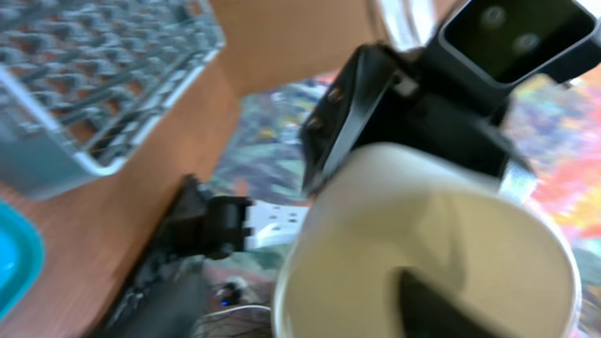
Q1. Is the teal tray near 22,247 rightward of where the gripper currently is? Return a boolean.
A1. false

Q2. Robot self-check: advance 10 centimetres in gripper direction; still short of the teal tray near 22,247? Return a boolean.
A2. true

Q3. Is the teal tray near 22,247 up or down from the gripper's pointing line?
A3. down

